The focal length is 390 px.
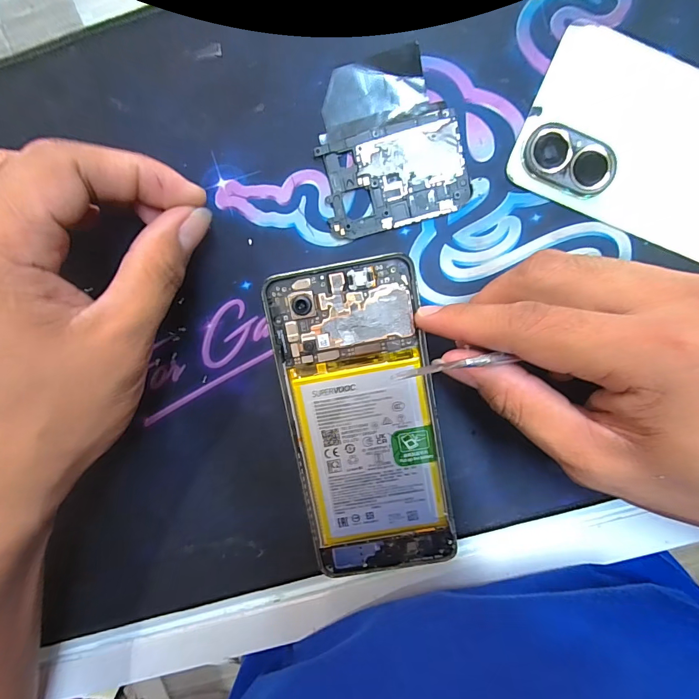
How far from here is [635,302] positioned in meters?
0.128

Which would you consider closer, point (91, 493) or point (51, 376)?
point (51, 376)

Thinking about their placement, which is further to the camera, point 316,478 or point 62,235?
point 316,478

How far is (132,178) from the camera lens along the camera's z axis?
5.65 inches

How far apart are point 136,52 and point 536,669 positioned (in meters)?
0.312

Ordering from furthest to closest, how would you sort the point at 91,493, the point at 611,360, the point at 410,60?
the point at 91,493 → the point at 410,60 → the point at 611,360

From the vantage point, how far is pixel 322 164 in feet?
0.604

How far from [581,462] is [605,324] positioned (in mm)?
51

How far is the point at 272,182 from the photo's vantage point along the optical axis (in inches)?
7.34

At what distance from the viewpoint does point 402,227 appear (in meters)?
0.188

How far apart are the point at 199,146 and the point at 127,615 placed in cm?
26.2

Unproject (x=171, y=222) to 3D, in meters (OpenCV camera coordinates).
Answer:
(-0.070, -0.050, 0.153)

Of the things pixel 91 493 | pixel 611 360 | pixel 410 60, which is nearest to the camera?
pixel 611 360

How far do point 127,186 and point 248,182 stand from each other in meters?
0.058

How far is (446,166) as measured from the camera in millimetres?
182

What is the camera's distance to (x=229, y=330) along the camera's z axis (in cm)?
19.8

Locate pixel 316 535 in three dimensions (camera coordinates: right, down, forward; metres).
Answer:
(-0.018, 0.100, 0.207)

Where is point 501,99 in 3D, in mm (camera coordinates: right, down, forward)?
(70, -115, 178)

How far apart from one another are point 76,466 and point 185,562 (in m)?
0.109

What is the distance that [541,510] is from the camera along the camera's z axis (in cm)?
20.7

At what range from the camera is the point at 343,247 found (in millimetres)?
190

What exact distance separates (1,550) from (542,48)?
298 millimetres

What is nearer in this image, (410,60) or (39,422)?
(39,422)
